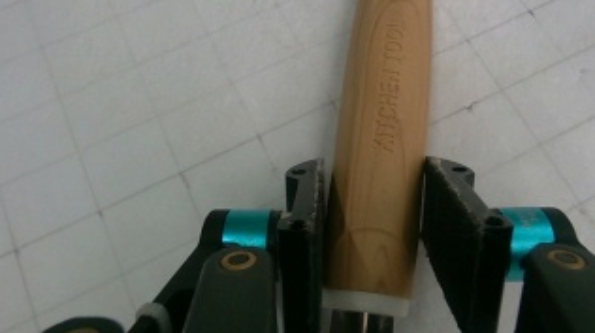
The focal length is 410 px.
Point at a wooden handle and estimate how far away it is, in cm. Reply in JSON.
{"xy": [375, 192], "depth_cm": 8.5}
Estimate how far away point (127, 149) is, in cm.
11.8
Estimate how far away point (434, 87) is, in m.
0.122
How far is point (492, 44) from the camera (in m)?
0.126
